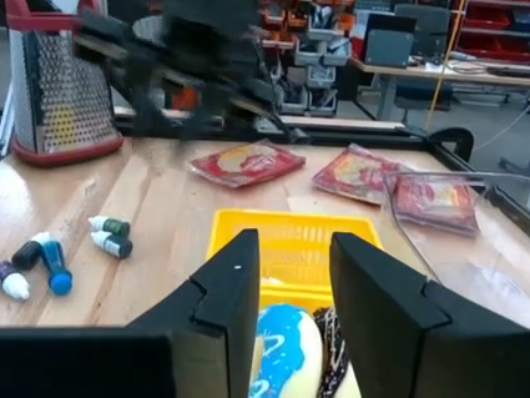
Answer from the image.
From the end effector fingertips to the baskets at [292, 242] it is 29.3cm.
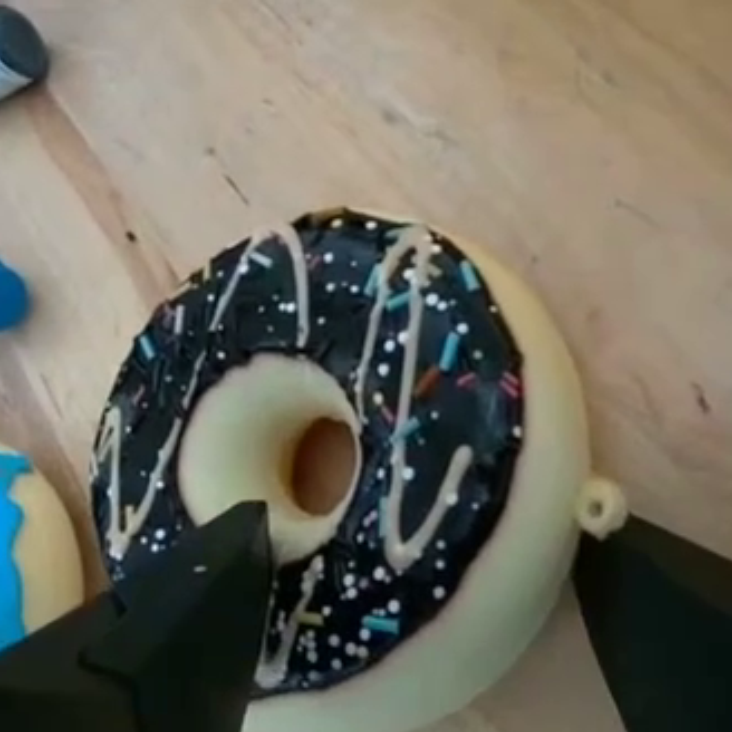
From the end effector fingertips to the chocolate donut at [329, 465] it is 1.9cm.
